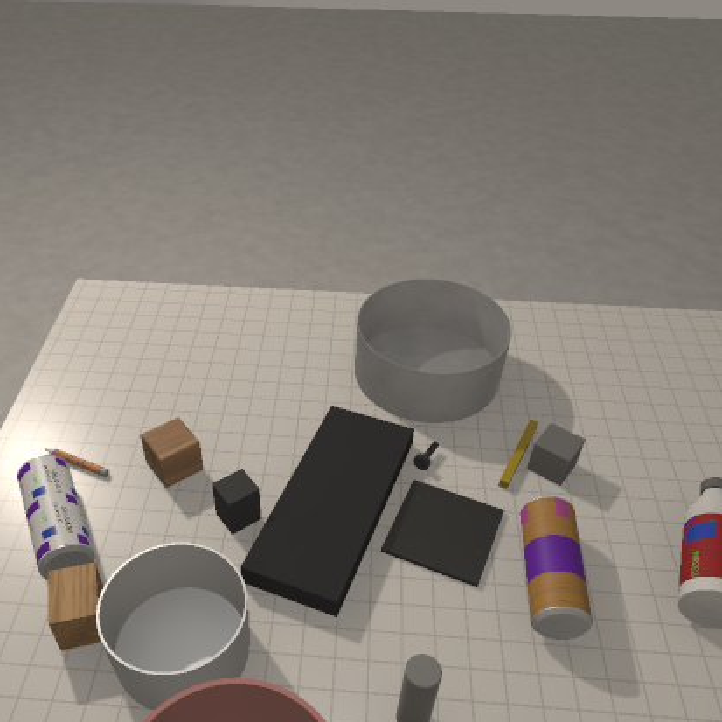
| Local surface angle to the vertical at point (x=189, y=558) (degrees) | 1 |
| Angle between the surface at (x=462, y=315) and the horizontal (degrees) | 90 |
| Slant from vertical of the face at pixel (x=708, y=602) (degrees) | 0 |
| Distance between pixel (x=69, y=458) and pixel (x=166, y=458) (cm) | 12.8 |
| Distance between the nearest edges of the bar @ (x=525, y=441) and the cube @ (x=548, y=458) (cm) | 0.9 |
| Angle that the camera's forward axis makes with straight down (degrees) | 49 |
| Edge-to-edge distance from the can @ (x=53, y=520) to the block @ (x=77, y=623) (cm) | 1.4 |
